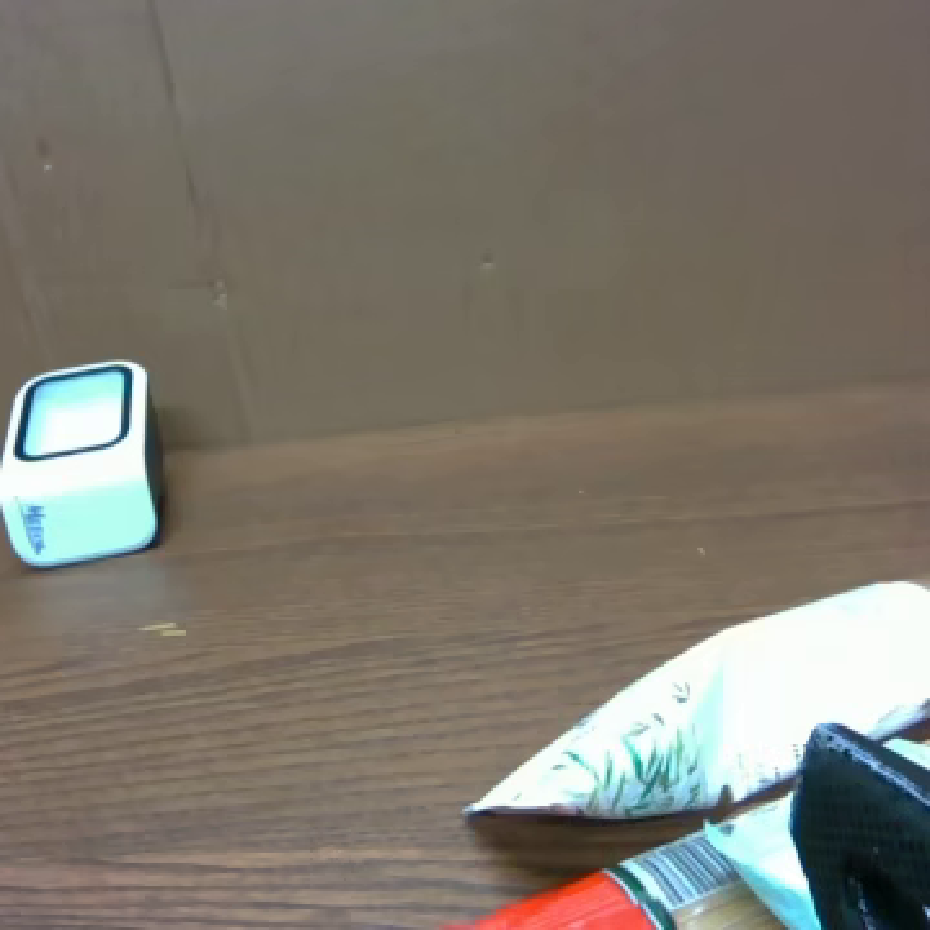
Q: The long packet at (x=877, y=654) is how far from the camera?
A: 11.6 inches
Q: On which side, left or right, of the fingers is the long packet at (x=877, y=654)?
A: right
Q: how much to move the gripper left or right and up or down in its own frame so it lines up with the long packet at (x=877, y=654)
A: right 6.8 inches, down 4.5 inches
